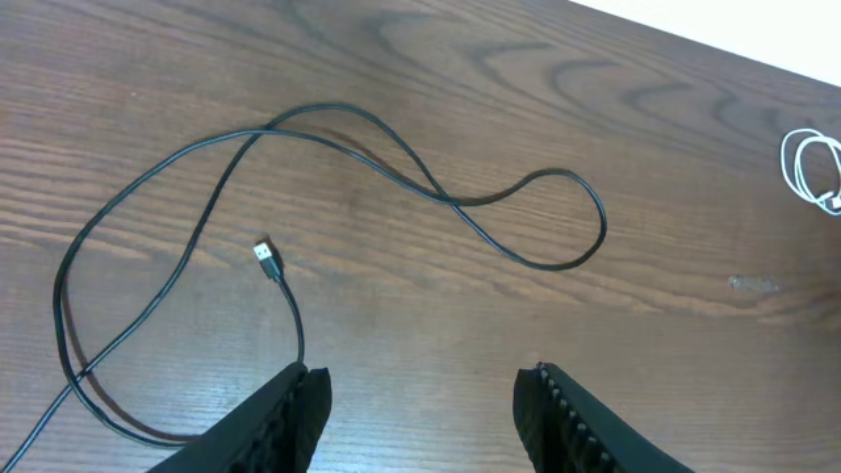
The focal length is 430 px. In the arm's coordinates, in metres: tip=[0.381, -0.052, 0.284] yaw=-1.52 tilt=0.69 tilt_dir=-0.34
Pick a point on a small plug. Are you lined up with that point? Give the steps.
Small plug: at (267, 254)
Where the gripper would land, going straight down: (321, 330)
Offset right in the image: about -0.048 m
Offset up in the image: about 0.063 m
Image right, in the arm's axes = (cos(yaw), sin(yaw)) = (cos(-1.52), sin(-1.52)) = (0.051, -0.999)
Image up, in the arm's axes = (-sin(yaw), cos(yaw)) = (0.999, 0.051)
Move = offset right * image right + offset up * image up = -0.048 * (0.051, -0.999) + 0.063 * (0.999, 0.051) = (0.060, 0.051) m
Target = tip + move = (0.381, -0.052) + (0.060, 0.051) = (0.441, -0.001) m
Length of the move = sqrt(0.060^2 + 0.051^2) = 0.079 m
Lined up (within 0.02 m)? 0.079 >= 0.02, so no
